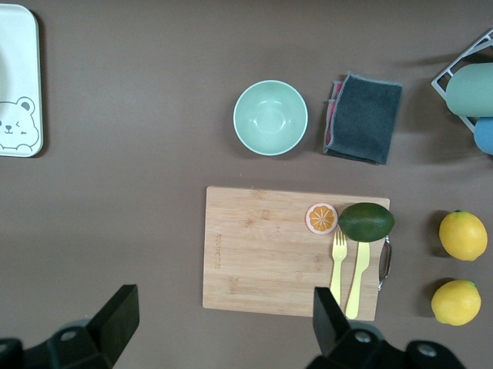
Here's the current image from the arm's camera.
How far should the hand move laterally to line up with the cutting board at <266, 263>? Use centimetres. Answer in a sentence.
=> Measured left/right from the fingertips, the cutting board at <266, 263> sits 4.7 centimetres right.
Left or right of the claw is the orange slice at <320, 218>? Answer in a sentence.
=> In this image, the orange slice at <320, 218> sits on the gripper's right.
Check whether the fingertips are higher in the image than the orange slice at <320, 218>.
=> No.
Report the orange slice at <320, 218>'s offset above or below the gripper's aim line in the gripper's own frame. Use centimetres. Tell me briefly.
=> Shift 4.2 centimetres down.
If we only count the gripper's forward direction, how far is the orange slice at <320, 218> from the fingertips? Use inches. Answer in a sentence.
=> The fingertips would draw level with the orange slice at <320, 218> after a forward move of 14.4 inches.
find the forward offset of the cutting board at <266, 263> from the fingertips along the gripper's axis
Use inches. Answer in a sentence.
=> Looking down the gripper's axis, the fingertips are behind the cutting board at <266, 263> by 14.8 inches.
